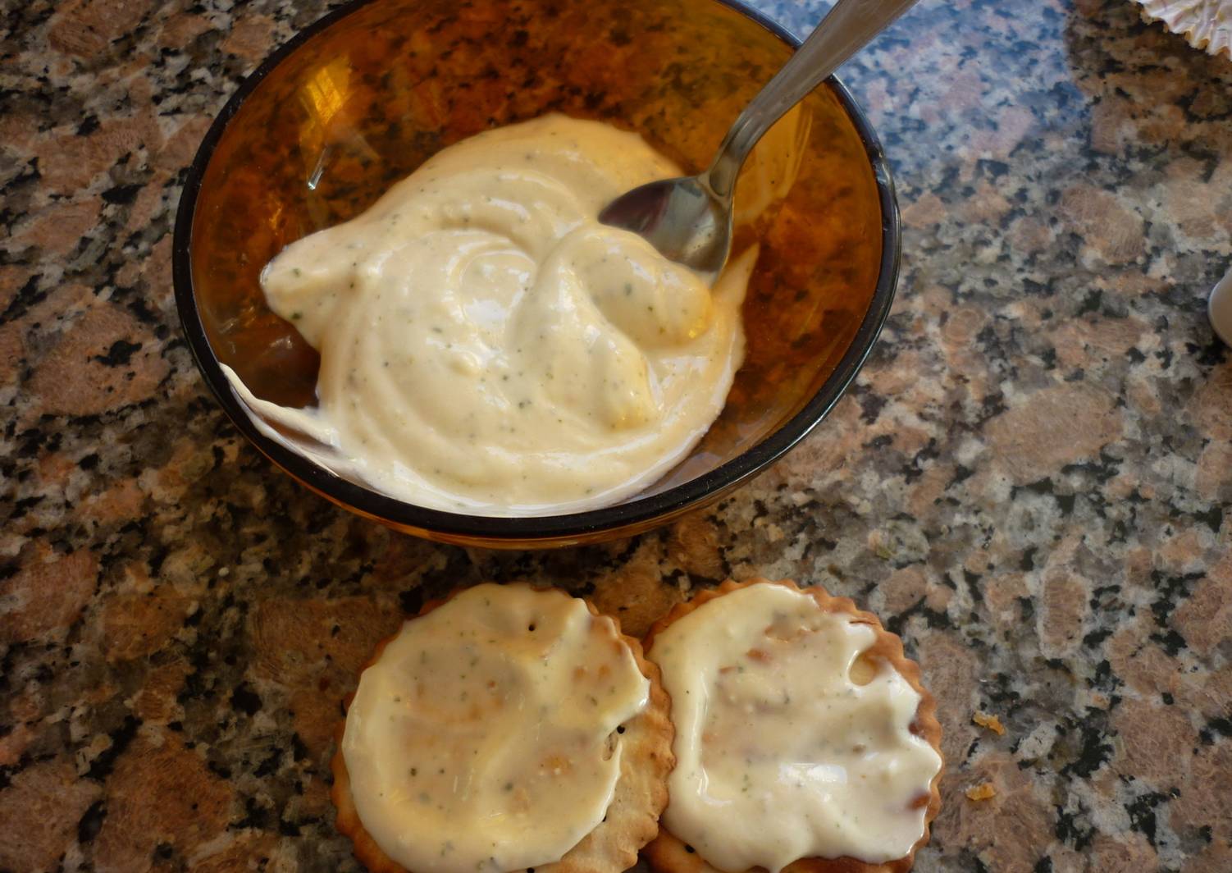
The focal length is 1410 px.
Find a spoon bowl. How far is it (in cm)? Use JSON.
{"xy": [677, 222], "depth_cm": 29.1}
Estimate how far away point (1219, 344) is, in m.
0.304
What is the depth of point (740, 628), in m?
0.263
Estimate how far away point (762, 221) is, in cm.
29.1
